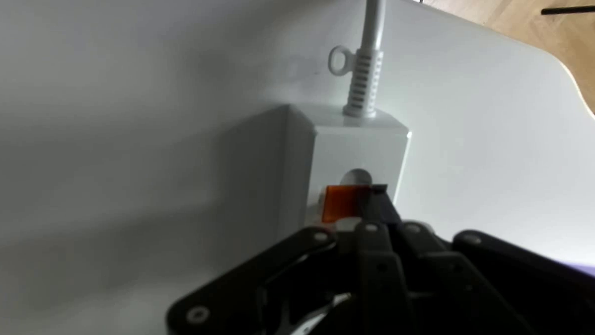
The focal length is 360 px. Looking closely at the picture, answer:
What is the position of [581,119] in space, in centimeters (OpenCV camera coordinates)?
(18.6, -3.2, 23.5)

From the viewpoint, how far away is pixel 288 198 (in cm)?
18.9

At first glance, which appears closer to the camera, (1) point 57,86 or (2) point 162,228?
(1) point 57,86

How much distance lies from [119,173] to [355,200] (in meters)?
0.12

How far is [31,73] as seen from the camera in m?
0.15

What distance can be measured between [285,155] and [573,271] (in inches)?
5.08

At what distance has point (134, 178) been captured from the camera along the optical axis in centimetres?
18.3

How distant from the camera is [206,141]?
18.4 centimetres

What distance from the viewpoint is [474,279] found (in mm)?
92

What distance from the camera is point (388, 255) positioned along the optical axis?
0.10 meters

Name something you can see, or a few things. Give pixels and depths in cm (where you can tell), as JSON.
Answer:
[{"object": "white cord", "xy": [375, 20]}, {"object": "orange switch", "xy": [341, 203], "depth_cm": 16.8}]

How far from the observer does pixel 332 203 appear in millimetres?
166

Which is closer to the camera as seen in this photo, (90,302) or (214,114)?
(214,114)

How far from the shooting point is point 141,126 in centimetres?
17.4

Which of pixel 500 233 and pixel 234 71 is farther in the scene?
pixel 500 233

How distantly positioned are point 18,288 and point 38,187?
0.06 meters

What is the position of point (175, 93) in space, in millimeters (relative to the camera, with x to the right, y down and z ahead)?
(-57, -34, 171)

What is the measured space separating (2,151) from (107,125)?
1.77 inches
